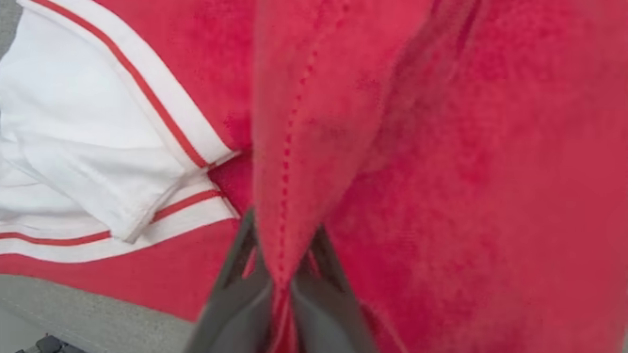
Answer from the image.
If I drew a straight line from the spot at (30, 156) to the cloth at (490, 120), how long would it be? 19.8cm
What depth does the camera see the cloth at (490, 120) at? 16.7cm
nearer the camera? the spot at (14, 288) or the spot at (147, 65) The spot at (147, 65)
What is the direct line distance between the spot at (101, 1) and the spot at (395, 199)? 16.6cm
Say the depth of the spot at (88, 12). 21.2cm
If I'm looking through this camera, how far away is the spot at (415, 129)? 17.1cm
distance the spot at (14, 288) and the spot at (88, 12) 16.3cm
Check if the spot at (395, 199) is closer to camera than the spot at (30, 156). Yep
